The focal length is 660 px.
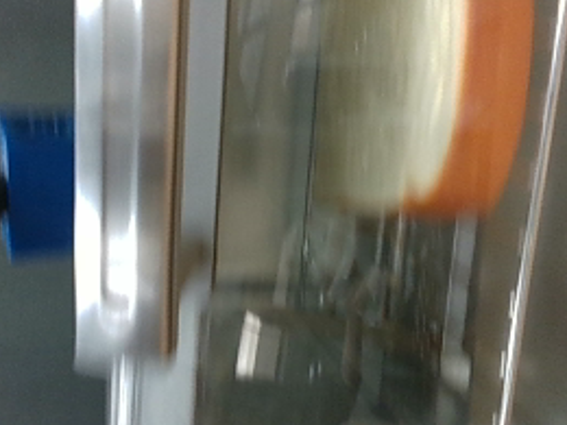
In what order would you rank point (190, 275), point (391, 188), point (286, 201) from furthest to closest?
point (286, 201), point (391, 188), point (190, 275)

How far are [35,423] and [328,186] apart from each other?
1.555 feet

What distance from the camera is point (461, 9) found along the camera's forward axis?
0.620ft

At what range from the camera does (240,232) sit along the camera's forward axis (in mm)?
392

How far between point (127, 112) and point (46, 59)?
437mm

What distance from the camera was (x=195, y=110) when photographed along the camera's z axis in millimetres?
179

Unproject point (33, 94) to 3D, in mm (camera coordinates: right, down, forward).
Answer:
(-198, -93, 529)

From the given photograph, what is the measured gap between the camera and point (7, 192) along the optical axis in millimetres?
262

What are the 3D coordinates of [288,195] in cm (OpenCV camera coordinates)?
(0.3, -1.0, 39.1)

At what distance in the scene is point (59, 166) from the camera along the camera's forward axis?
0.268m

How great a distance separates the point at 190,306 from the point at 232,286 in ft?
0.693

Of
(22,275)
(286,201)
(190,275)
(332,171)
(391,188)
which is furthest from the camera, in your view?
(22,275)

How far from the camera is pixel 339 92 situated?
0.274 meters

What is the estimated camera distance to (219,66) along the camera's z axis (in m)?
0.177

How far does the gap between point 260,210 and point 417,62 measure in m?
0.194

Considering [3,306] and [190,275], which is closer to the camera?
[190,275]

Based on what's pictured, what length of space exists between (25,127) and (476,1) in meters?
0.184

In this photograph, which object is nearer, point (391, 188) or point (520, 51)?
point (520, 51)

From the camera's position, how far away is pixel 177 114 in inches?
5.22

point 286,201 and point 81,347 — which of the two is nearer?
point 81,347

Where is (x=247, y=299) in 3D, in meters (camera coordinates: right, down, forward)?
(-0.022, 0.053, 0.402)

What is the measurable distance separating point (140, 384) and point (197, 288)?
0.117ft

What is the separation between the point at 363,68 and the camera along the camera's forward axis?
0.824 ft
